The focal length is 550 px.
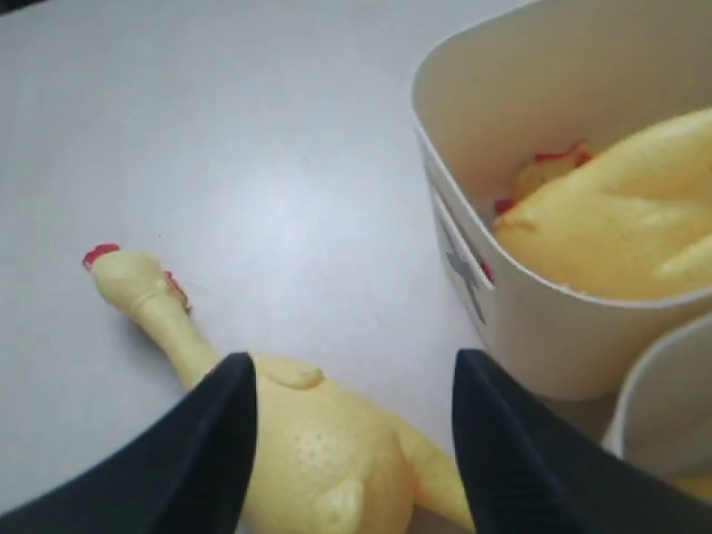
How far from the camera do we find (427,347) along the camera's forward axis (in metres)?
0.348

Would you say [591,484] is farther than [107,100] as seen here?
No

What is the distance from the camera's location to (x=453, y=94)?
319mm

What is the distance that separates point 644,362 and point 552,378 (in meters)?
0.105

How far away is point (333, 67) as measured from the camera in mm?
521

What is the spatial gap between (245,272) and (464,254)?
0.584ft

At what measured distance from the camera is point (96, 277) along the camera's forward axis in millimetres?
362

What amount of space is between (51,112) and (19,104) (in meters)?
0.047

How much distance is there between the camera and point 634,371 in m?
0.187

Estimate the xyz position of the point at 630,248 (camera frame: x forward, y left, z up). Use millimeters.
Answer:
(270, -135, -2)

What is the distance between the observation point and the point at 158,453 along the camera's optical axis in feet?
0.255

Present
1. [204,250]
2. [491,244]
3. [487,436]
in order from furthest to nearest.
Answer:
[204,250] > [491,244] > [487,436]

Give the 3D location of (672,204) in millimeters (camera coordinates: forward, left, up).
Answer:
(265, -153, 19)

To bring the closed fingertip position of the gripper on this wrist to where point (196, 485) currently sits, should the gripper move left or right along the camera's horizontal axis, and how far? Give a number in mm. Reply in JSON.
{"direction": "left", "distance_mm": 22}

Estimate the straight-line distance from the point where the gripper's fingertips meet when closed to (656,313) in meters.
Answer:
0.128

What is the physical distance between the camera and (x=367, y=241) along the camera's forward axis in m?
0.399

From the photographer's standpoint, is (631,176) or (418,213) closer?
(631,176)

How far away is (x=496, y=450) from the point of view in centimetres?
9.0

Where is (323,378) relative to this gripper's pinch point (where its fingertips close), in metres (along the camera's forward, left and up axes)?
(0.172, 0.016, -0.040)

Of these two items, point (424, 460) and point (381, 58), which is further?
point (381, 58)

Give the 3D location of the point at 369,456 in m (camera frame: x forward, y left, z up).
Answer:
(0.247, -0.007, -0.096)

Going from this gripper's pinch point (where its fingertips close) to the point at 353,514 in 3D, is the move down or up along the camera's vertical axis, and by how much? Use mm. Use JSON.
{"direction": "down", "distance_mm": 84}

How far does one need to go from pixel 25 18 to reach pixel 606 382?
731 mm

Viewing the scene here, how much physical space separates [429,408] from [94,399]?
0.710 ft

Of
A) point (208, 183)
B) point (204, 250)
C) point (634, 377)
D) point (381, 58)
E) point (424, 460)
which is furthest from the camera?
point (381, 58)

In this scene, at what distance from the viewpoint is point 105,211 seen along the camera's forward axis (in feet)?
1.494
